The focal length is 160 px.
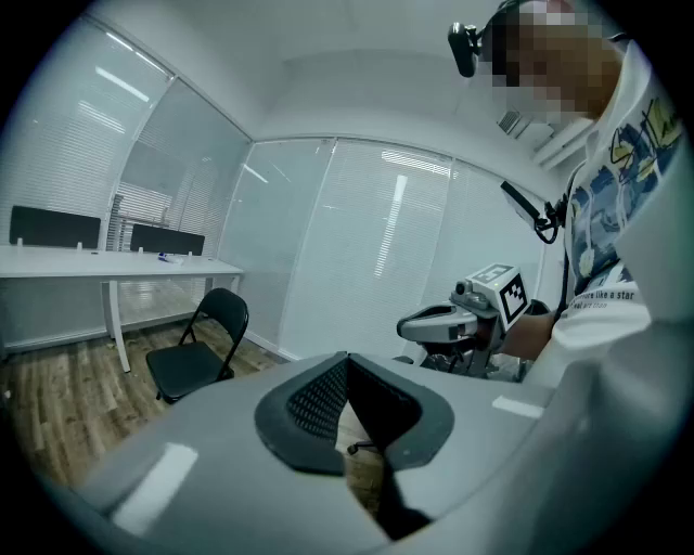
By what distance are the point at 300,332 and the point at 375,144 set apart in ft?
6.47

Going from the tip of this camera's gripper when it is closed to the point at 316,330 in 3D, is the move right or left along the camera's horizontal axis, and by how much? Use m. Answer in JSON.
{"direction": "left", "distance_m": 0.264}

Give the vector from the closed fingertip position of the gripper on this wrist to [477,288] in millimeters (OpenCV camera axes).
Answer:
(201, -32, 103)

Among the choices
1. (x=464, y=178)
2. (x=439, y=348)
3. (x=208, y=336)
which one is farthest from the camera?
(x=208, y=336)

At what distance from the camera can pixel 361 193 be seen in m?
1.37

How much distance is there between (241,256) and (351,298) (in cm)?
130.1

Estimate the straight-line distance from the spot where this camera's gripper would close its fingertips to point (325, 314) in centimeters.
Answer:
137.2

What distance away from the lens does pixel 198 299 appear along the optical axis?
1.62 metres

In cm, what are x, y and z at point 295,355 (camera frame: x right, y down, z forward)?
(-48.3, 79.9, 150.7)

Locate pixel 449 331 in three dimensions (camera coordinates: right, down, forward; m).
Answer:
(0.146, 0.077, 0.196)

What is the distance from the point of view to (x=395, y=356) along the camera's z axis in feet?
4.29

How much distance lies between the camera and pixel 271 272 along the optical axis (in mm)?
1550

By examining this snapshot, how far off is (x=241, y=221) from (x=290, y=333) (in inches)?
53.30

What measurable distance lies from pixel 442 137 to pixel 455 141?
13.8cm

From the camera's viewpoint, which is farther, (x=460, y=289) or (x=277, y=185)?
(x=277, y=185)

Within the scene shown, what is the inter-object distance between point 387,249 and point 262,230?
1257 mm

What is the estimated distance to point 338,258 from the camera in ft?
4.63

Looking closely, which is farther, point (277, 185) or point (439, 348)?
point (277, 185)

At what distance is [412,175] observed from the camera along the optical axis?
4.175ft

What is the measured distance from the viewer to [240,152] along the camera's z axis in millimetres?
1521

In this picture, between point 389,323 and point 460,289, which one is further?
point 389,323

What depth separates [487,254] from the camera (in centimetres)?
113.5

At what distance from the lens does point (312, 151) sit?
4.783 feet

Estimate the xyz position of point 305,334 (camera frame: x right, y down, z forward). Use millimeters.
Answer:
(-366, 562, 1481)

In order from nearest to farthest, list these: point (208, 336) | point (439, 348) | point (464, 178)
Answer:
point (439, 348) < point (464, 178) < point (208, 336)

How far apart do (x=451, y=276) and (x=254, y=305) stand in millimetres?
1912

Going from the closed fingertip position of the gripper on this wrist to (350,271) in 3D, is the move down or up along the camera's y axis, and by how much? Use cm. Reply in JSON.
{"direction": "up", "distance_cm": 8.7}
